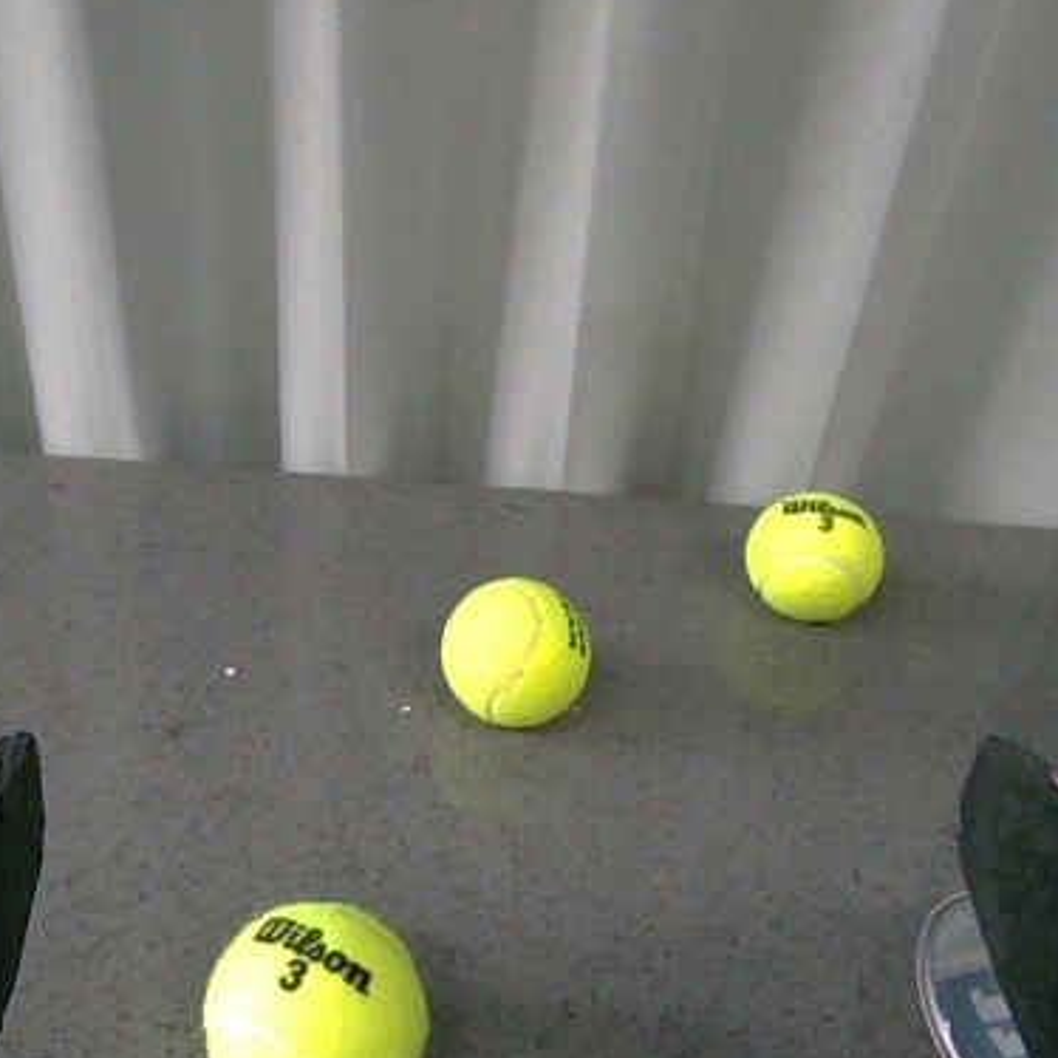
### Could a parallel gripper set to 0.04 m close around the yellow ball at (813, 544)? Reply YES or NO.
NO.

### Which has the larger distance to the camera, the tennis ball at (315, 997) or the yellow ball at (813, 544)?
The yellow ball.

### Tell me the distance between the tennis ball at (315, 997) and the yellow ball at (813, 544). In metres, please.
0.373 m.

